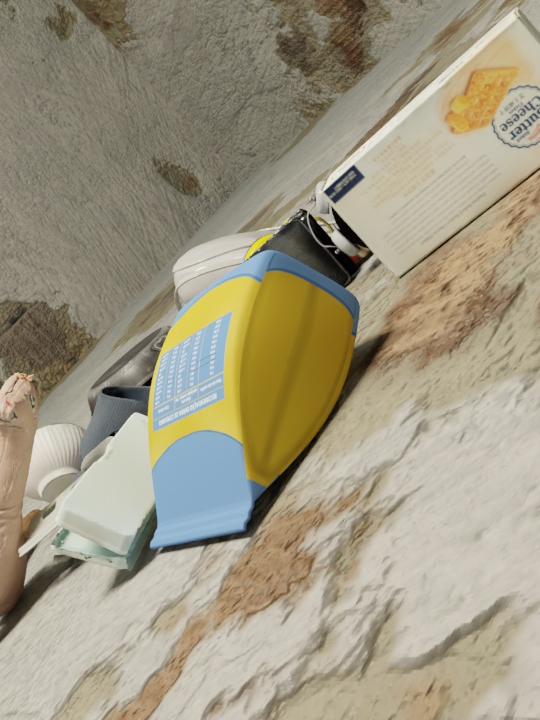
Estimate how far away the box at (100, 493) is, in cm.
80.8
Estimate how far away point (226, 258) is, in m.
1.099
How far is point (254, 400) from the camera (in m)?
0.648
